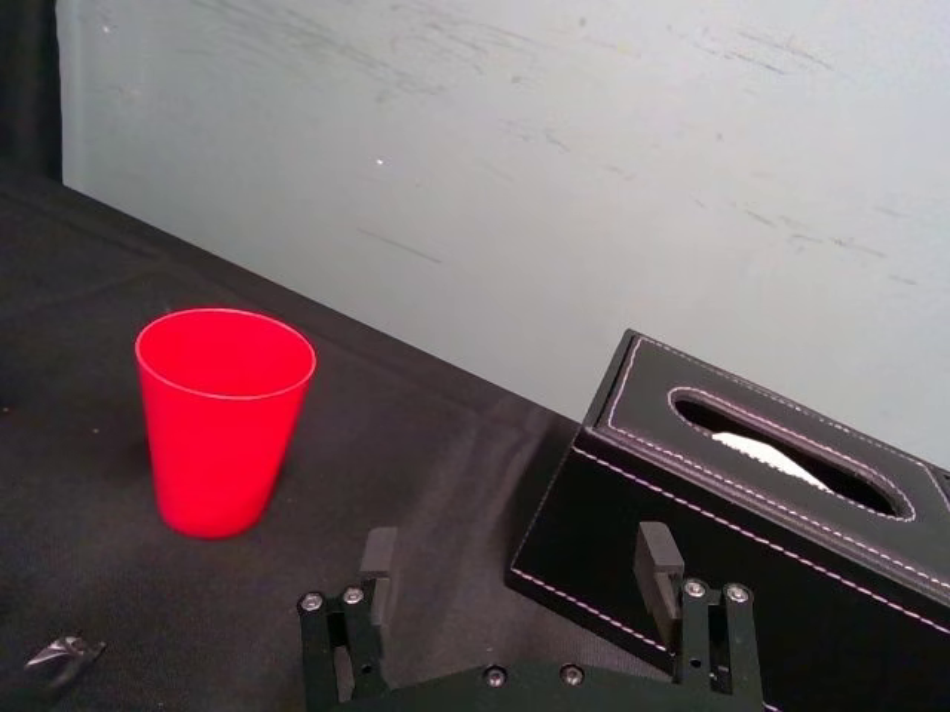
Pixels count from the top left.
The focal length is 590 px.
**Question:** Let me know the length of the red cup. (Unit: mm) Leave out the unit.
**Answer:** 94

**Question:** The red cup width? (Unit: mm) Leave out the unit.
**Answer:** 57

